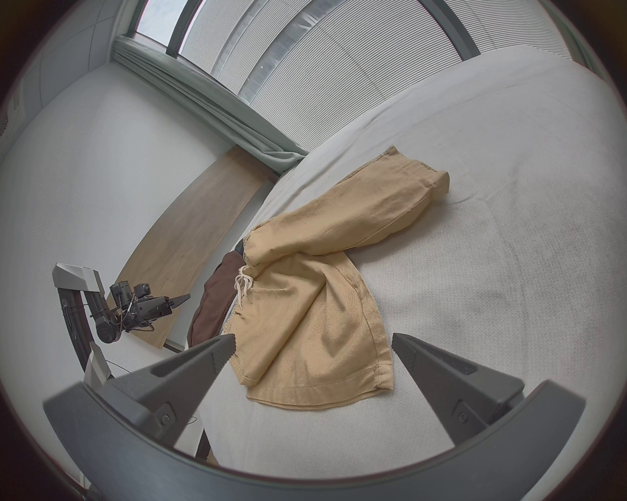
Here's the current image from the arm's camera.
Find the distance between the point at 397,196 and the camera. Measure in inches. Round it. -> 7 in
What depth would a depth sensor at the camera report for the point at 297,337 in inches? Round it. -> 8 in
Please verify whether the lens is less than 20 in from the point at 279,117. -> Nope
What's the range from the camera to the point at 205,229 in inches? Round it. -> 37 in
